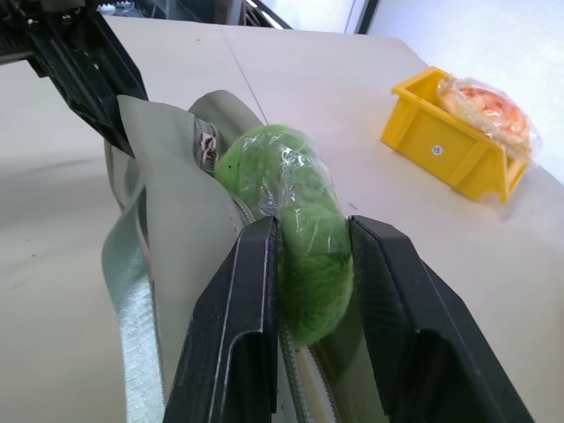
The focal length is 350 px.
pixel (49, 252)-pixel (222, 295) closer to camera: pixel (222, 295)
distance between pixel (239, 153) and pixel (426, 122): 34 centimetres
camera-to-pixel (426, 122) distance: 40 centimetres
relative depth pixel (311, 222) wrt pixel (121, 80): -7 centimetres
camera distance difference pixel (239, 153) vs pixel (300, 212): 3 centimetres
